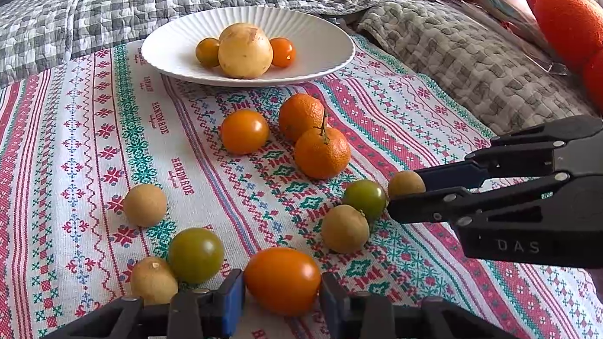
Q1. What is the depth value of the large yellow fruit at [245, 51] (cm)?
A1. 26.4 centimetres

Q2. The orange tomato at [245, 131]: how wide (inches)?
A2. 1.4 inches

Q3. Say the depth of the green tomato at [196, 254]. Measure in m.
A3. 0.156 metres

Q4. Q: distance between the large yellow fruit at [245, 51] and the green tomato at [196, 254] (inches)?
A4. 7.7 inches

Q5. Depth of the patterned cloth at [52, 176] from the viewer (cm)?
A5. 19.6 centimetres

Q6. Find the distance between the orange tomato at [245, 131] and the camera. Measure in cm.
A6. 22.3 centimetres

